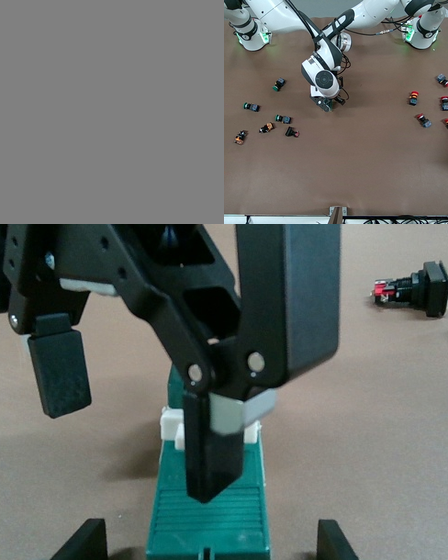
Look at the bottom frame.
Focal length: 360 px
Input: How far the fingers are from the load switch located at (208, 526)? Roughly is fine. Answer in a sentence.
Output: That's about 0.05 metres.
